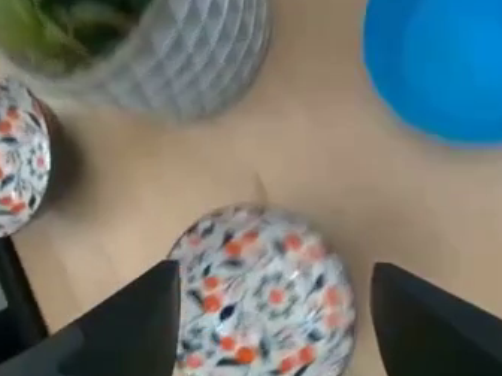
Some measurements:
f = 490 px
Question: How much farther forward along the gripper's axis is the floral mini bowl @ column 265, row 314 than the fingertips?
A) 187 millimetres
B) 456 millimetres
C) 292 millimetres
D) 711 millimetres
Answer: A

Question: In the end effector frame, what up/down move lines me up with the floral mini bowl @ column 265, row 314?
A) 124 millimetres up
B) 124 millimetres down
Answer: B

